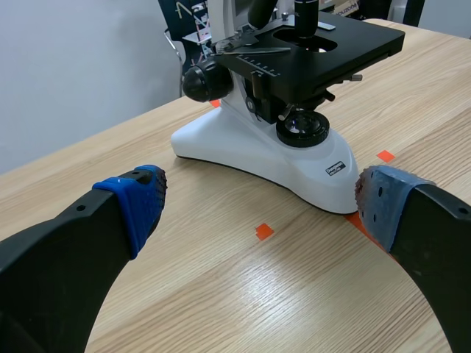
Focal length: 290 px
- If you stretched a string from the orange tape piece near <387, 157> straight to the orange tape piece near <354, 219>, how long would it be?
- 12.8 cm
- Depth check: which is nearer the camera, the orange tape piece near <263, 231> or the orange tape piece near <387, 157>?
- the orange tape piece near <263, 231>
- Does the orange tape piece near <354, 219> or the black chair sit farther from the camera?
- the black chair
